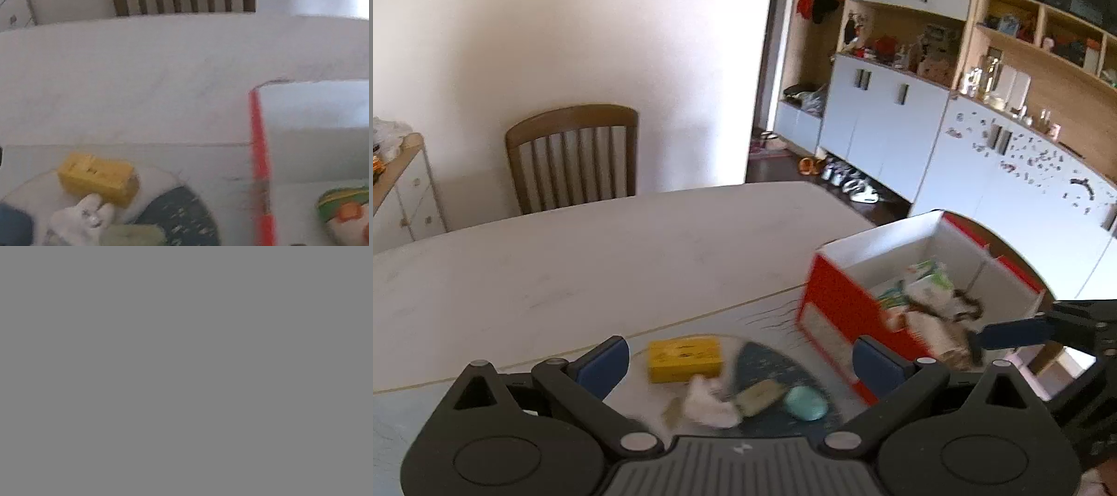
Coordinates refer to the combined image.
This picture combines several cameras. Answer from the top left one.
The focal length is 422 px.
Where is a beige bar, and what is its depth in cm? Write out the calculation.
Location: (131, 240)
Edges: (100, 240), (166, 240)
Span in pixels = 166 - 100 = 66 px
Actual span ≈ 5.5 cm
Distance = focal length * actual span / span in pixels = 422 * 5.5 / 66 = 35.2 cm
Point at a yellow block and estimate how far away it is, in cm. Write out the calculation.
Location: (98, 177)
Edges: (57, 168), (139, 188)
Span in pixels = sqrt((139 - 57)^2 + (188 - 168)^2) = 84 px
Actual span ≈ 8.0 cm
Distance = focal length * actual span / span in pixels = 422 * 8.0 / 84 = 40.2 cm
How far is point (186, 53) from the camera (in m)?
0.568
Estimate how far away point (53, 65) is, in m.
0.608
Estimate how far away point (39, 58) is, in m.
0.630
